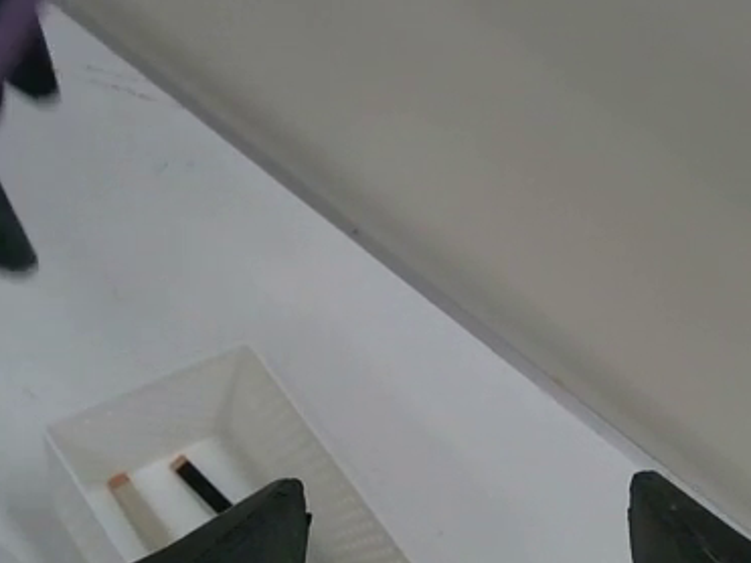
axial distance tip to the white square box at (223, 414):
23.4 centimeters.
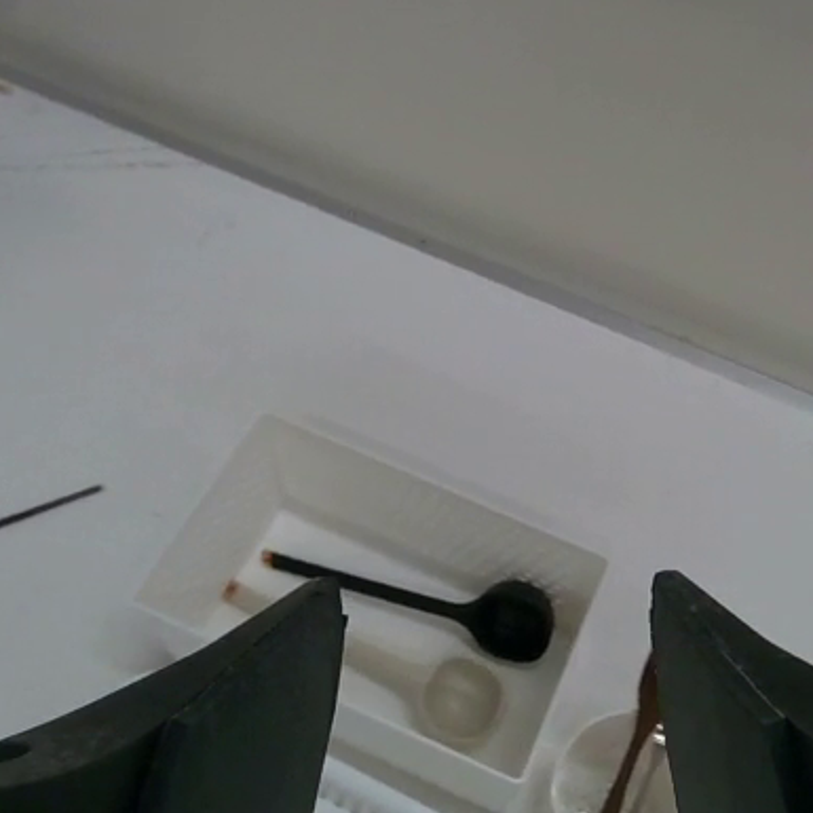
axial distance tip to the black spoon at (509, 621):
15.8 centimeters.
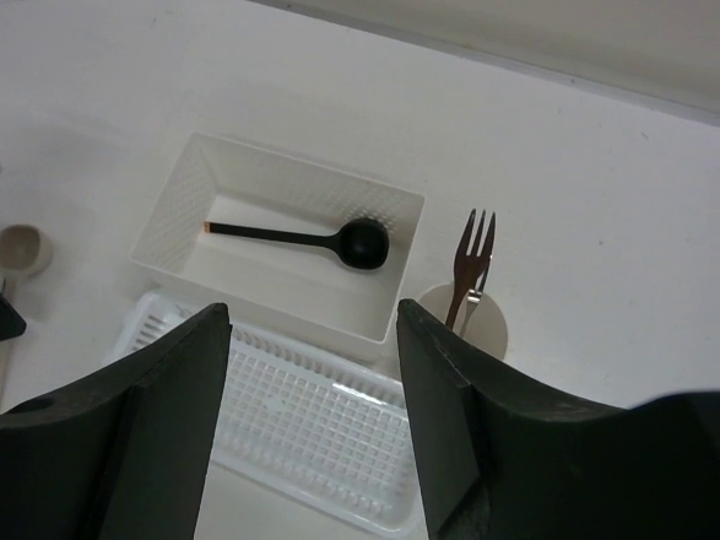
axial distance tip to the beige spoon at (23, 252):
20.8 centimeters.
